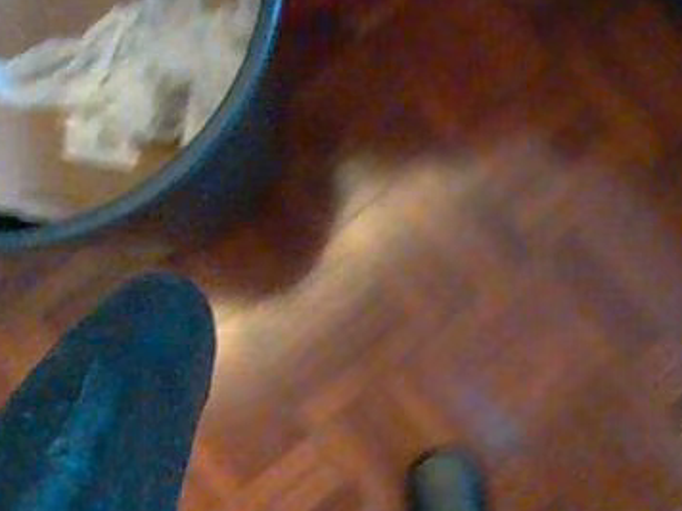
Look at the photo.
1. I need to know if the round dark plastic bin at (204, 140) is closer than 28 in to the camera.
yes
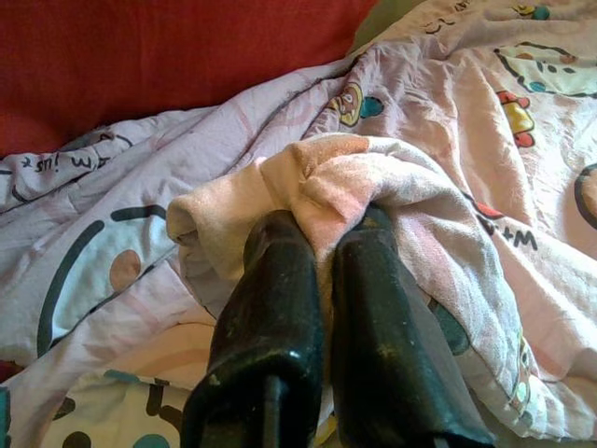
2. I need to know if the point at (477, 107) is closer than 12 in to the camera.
no
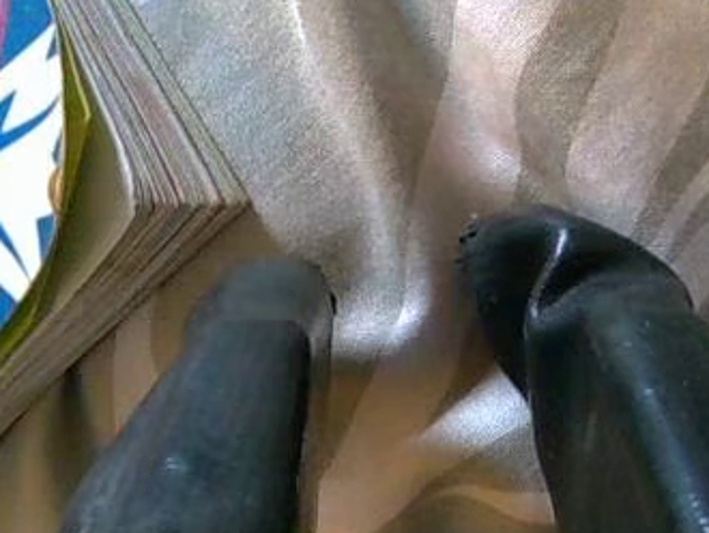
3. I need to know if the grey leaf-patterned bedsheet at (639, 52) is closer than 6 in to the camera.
yes
